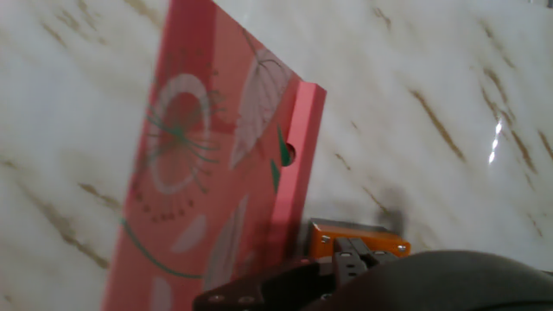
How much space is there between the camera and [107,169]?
364 millimetres

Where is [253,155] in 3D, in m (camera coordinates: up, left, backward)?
(0.002, 0.021, -0.286)

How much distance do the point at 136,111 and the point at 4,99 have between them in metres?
0.116

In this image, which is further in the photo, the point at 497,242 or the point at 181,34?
the point at 497,242

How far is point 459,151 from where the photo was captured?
39.4cm

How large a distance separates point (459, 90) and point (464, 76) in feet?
0.048

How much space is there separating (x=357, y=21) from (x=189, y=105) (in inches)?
9.64

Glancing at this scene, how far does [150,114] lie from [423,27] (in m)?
0.313

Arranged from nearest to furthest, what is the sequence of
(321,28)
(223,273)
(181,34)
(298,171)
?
(181,34), (223,273), (298,171), (321,28)

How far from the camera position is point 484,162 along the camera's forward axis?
1.301 ft

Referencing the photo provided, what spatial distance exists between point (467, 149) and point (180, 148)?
310 millimetres

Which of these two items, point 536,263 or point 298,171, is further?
point 536,263

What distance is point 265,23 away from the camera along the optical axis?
37.4cm

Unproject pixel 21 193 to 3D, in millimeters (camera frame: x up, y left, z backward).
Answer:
(-34, 238, -357)

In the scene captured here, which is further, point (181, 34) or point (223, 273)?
point (223, 273)

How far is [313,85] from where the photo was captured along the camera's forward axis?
35.0cm

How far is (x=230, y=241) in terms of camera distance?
277 millimetres

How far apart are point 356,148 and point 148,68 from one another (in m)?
0.212

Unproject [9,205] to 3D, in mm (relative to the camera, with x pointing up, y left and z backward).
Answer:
(-44, 248, -356)

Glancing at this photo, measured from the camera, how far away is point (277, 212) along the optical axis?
1.156 ft

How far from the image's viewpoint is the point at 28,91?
356mm

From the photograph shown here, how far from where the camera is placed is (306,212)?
15.02 inches

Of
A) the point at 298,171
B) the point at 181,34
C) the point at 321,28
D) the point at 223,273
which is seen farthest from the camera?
the point at 321,28
